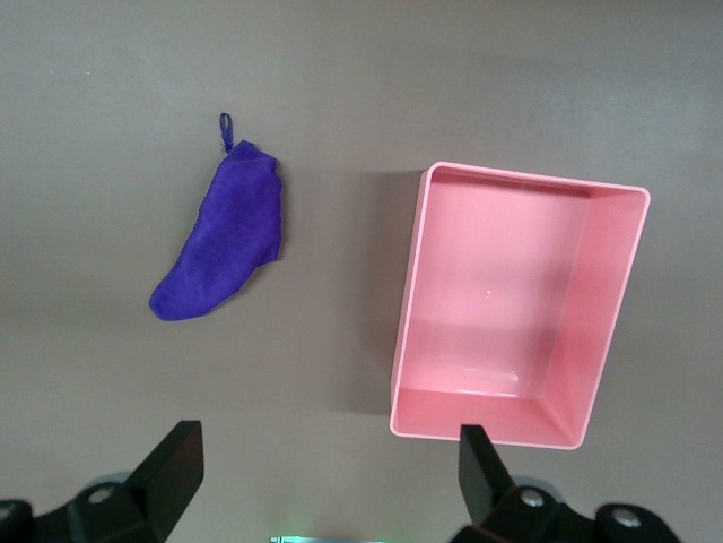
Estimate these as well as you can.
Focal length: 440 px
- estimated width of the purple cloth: 0.094 m
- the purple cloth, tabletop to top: 0.051 m
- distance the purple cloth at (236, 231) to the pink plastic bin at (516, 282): 0.365 m
